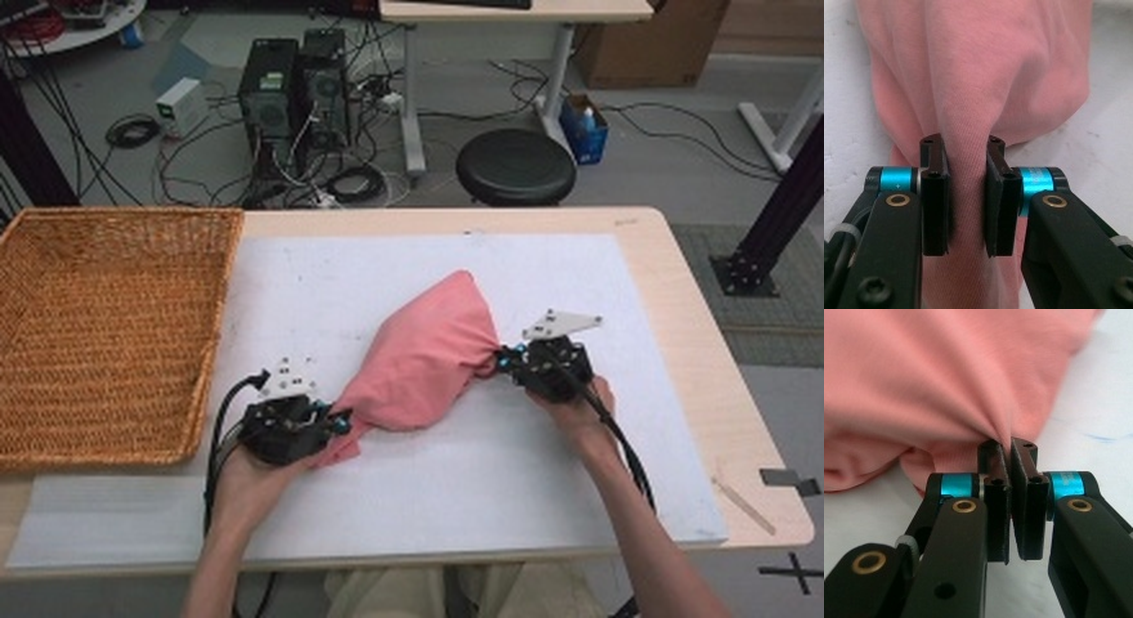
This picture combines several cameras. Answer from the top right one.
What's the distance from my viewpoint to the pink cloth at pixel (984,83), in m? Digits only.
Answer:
0.098
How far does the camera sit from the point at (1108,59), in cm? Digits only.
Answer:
23.8
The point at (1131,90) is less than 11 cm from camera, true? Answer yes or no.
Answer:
no
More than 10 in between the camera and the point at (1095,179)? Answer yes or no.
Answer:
no
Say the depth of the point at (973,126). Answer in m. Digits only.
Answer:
0.094
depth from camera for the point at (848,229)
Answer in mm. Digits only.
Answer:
63
